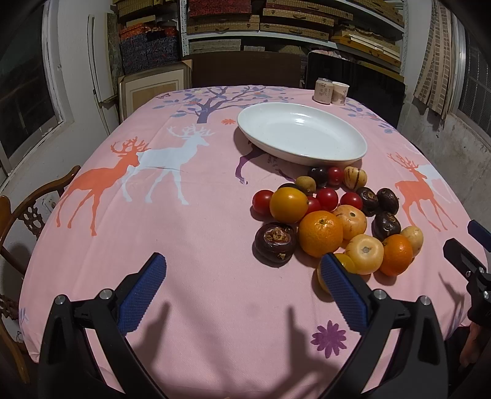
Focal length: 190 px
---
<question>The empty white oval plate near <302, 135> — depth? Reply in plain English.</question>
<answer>The empty white oval plate near <302, 135> has a depth from the camera of 352 mm.</answer>
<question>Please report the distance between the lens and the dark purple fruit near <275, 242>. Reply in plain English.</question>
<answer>The dark purple fruit near <275, 242> sits 171 mm from the camera.</answer>
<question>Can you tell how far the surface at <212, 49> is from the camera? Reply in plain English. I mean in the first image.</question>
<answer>The surface at <212, 49> lies at roughly 1083 mm from the camera.</answer>
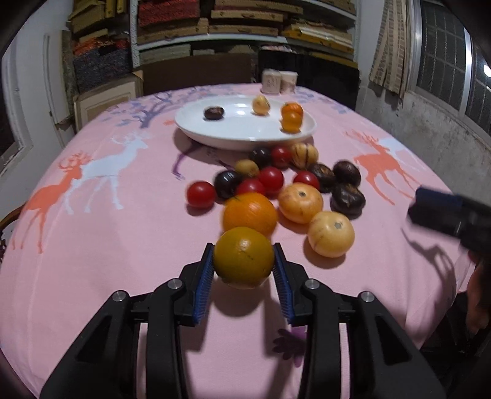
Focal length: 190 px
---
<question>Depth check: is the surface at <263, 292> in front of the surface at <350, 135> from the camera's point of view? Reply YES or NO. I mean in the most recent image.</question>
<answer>YES.</answer>
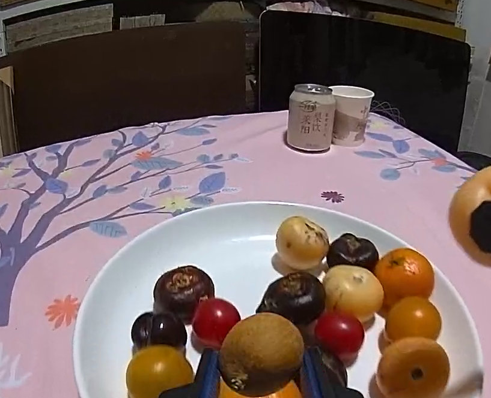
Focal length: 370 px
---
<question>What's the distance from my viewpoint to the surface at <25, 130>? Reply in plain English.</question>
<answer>The surface at <25, 130> is at a depth of 1127 mm.</answer>
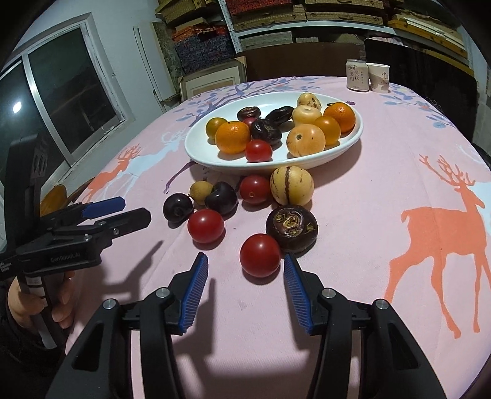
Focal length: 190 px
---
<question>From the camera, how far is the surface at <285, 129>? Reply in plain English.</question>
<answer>The surface at <285, 129> has a depth from the camera of 262 mm.</answer>
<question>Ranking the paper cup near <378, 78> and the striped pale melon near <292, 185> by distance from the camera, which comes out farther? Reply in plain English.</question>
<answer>Of the paper cup near <378, 78> and the striped pale melon near <292, 185>, the one farther from the camera is the paper cup.</answer>
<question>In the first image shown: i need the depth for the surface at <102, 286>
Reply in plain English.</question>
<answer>The camera is separated from the surface at <102, 286> by 142 mm.</answer>
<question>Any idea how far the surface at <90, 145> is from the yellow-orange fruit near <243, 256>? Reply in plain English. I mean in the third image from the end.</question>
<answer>Going straight from the surface at <90, 145> to the yellow-orange fruit near <243, 256> covers 415 mm.</answer>
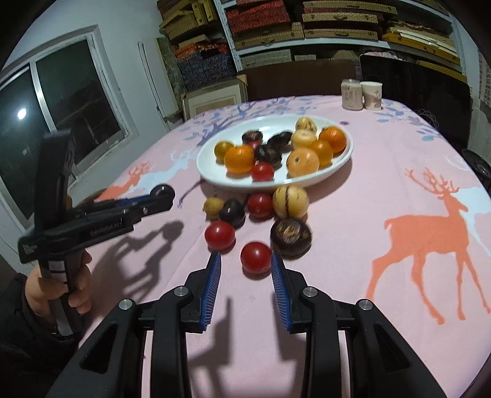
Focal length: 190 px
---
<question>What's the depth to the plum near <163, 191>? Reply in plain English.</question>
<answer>The picture puts the plum near <163, 191> at a depth of 204 mm.</answer>
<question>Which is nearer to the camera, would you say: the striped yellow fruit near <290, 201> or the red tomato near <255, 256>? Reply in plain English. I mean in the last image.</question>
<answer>Between the striped yellow fruit near <290, 201> and the red tomato near <255, 256>, the one closer to the camera is the red tomato.</answer>
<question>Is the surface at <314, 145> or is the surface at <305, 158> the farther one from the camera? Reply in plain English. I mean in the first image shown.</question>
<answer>Between the surface at <314, 145> and the surface at <305, 158>, the more distant from the lens is the surface at <314, 145>.</answer>
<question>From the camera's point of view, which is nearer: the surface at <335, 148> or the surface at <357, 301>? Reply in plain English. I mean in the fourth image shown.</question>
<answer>The nearer to the camera, of the surface at <335, 148> and the surface at <357, 301>, is the surface at <357, 301>.</answer>
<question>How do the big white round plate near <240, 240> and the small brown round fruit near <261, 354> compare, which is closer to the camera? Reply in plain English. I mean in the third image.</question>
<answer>Looking at the big white round plate near <240, 240> and the small brown round fruit near <261, 354>, the camera sits closer to the small brown round fruit.</answer>
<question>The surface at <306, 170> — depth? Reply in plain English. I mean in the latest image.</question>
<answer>The surface at <306, 170> sits 220 mm from the camera.</answer>
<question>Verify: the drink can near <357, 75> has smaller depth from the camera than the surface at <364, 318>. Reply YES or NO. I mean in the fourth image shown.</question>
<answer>NO.</answer>
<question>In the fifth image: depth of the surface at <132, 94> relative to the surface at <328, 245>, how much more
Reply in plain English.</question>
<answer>Subtracting the depth of the surface at <328, 245> from that of the surface at <132, 94> gives 928 mm.</answer>
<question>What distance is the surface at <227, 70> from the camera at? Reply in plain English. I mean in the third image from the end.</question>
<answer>Measured from the camera, the surface at <227, 70> is 1293 mm away.</answer>
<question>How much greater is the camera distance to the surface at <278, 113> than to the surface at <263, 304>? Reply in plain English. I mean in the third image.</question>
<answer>Behind the surface at <263, 304>, at a greater camera distance, sits the surface at <278, 113>, by 426 mm.</answer>
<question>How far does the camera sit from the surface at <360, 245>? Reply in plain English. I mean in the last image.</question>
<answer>The camera sees the surface at <360, 245> at a depth of 160 mm.</answer>
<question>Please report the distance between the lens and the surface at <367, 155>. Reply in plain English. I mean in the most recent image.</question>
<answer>From the lens, the surface at <367, 155> is about 260 mm away.</answer>
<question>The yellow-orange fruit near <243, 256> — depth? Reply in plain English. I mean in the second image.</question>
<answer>Seen from the camera, the yellow-orange fruit near <243, 256> lies at a depth of 95 mm.</answer>
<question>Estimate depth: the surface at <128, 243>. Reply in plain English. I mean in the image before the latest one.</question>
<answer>Along the camera's viewing axis, the surface at <128, 243> is 193 mm out.</answer>
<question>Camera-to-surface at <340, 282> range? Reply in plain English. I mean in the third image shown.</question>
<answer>As far as I can tell, the surface at <340, 282> is 229 mm from the camera.</answer>
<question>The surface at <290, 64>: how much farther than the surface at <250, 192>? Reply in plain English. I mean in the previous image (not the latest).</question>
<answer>The additional distance from the camera to the surface at <290, 64>, beyond the surface at <250, 192>, is 841 mm.</answer>
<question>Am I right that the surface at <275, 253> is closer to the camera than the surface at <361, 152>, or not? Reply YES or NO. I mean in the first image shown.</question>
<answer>YES.</answer>
